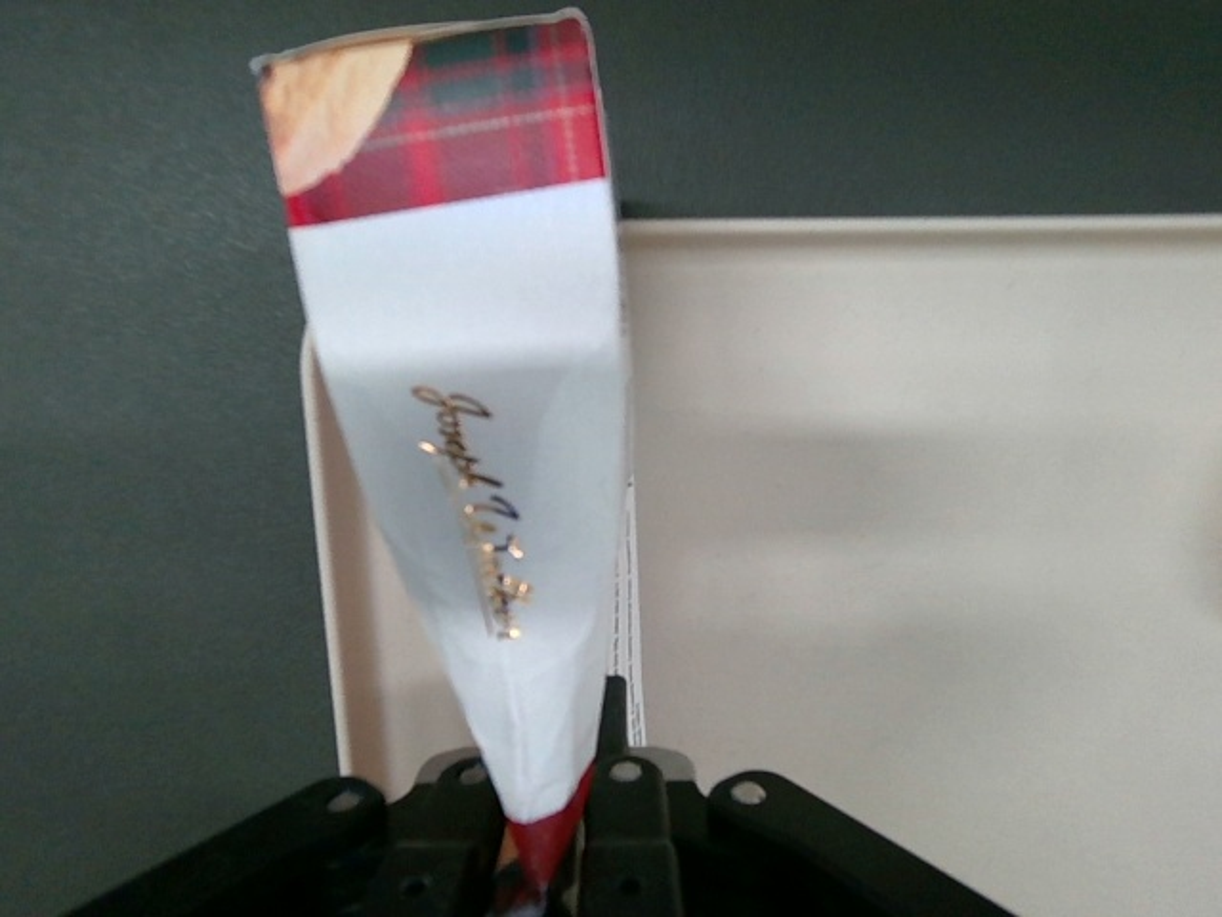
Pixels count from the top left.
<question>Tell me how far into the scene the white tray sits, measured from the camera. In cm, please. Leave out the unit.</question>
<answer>20.8</answer>
